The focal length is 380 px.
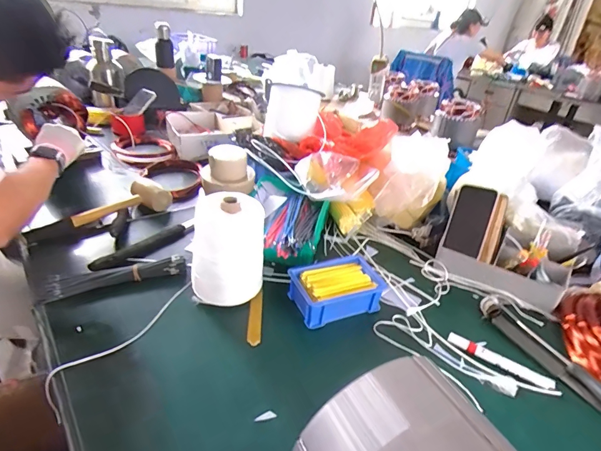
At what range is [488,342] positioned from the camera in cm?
61.2

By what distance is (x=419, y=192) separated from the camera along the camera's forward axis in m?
0.769

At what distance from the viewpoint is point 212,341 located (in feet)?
1.837

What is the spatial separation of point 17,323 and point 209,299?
1.649 ft

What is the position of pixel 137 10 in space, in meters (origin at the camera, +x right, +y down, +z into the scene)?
(-0.853, -1.123, 1.961)

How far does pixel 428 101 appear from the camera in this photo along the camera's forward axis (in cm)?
161.8

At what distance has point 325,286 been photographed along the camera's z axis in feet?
2.029

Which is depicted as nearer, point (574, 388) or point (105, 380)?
point (105, 380)

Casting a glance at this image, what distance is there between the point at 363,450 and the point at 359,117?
162.2 cm

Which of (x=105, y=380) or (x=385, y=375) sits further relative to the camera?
(x=105, y=380)

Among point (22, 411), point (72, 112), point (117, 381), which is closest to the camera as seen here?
point (117, 381)

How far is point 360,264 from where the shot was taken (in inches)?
26.36

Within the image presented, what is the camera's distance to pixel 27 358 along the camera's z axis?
130.2cm

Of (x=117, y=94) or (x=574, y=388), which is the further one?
(x=117, y=94)

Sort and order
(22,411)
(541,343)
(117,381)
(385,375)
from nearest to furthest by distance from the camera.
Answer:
(385,375), (117,381), (541,343), (22,411)

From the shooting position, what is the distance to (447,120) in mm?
1273

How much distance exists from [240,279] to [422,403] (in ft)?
1.260

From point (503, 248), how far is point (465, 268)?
8.0cm

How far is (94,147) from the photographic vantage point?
1.012 m

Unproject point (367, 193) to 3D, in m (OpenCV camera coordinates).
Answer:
(0.146, -0.069, 0.816)

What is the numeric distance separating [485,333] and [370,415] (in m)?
0.438

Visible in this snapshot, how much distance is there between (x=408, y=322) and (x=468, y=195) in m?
0.292

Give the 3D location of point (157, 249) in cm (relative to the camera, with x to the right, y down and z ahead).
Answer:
(-27.8, 4.7, 72.7)
